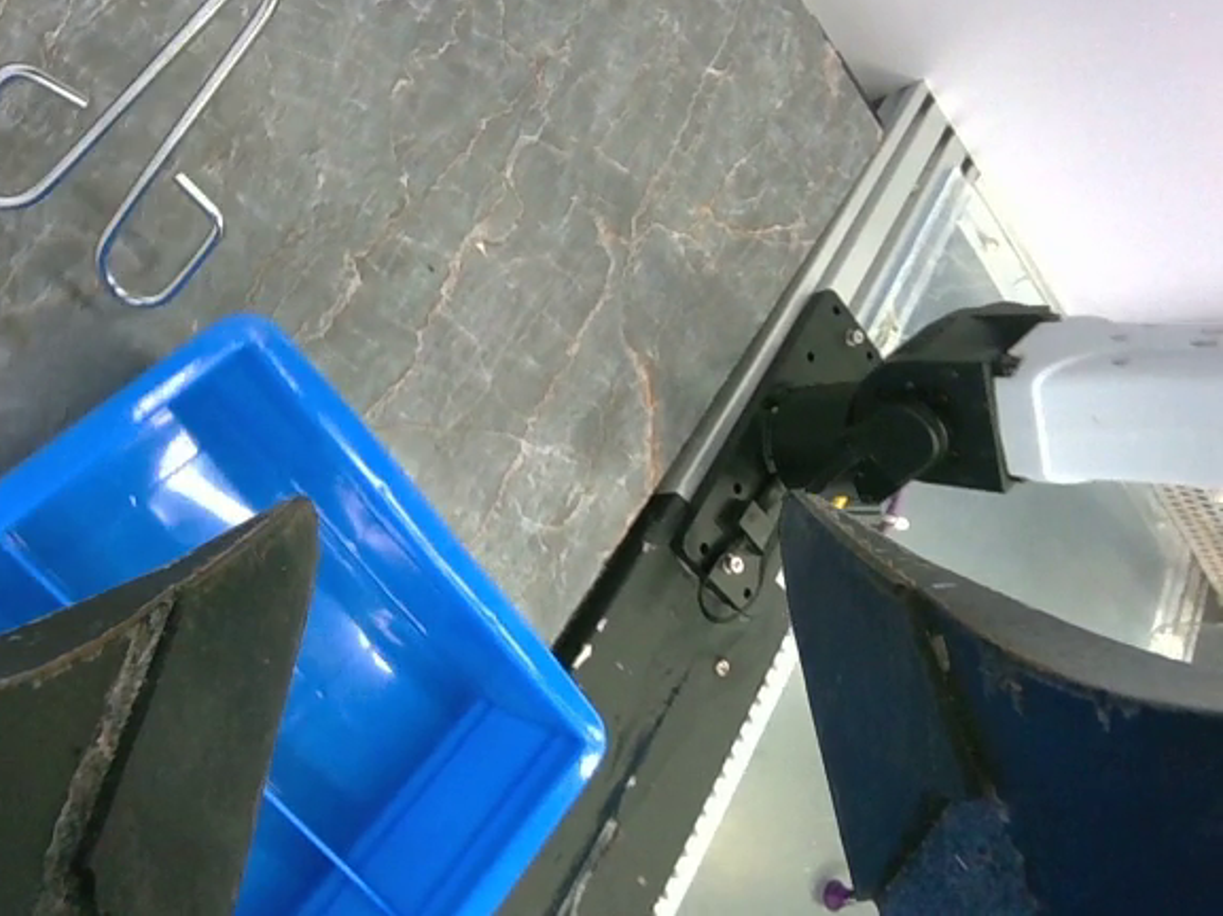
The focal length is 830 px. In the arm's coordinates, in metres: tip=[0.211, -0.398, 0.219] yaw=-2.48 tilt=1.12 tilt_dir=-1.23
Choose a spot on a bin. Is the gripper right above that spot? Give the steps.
Bin: pixel (386, 609)
Where the gripper would land: (265, 527)
Offset right in the image ≈ 0.048 m
Offset up in the image ≈ -0.033 m
Image right, in the arm's axes = (cos(yaw), sin(yaw)) = (cos(-2.48), sin(-2.48)) = (-0.789, -0.614)
Image up, in the arm's axes = (-sin(yaw), cos(yaw)) = (0.614, -0.789)
Move = offset right × image right + offset up × image up = 0.048 × (-0.789, -0.614) + (-0.033) × (0.614, -0.789) = (-0.058, -0.003) m
Goal = tip + move = (0.211, -0.398) + (-0.058, -0.003) = (0.153, -0.401) m
Distance to move = √((-0.058)² + (-0.003)²) = 0.058 m
Lined up (within 0.02 m)? 0.058 ≥ 0.02, so no
